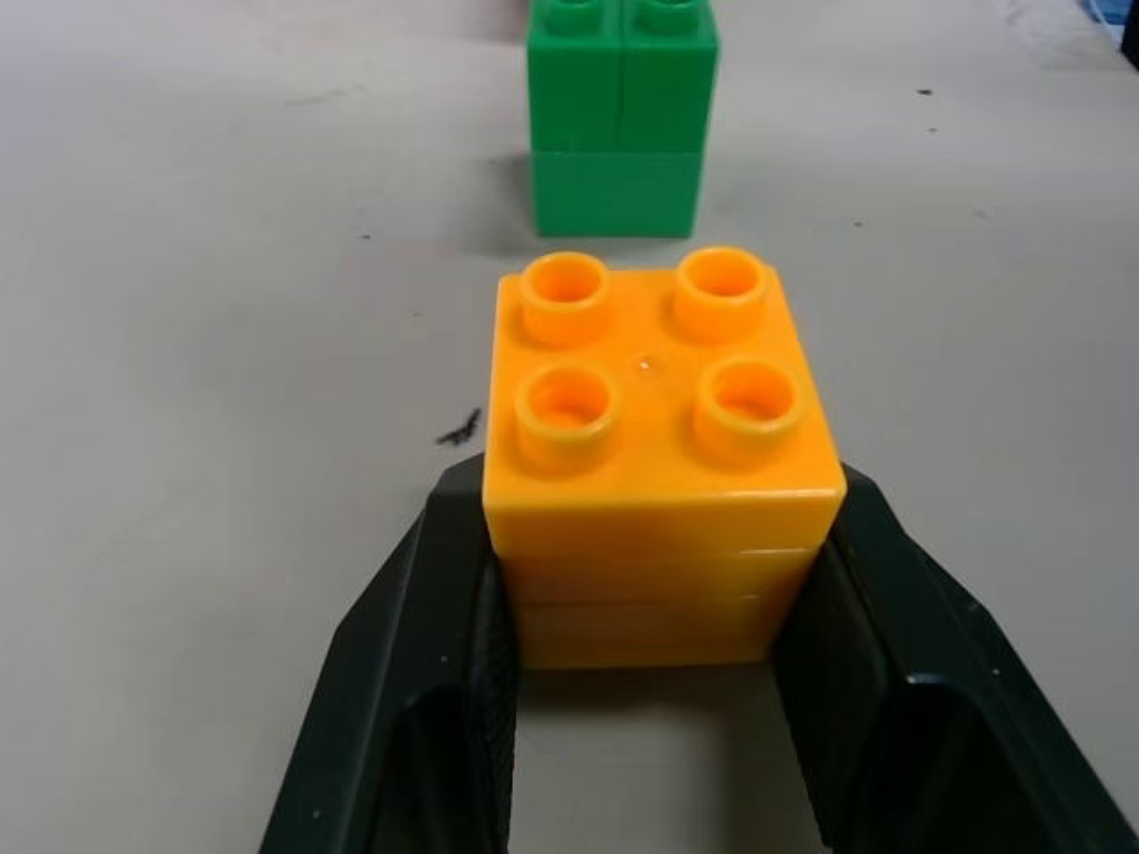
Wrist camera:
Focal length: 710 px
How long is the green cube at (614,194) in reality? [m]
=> ~0.030 m.
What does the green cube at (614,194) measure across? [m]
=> ~0.015 m.
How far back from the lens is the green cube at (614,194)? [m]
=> ~0.129 m.
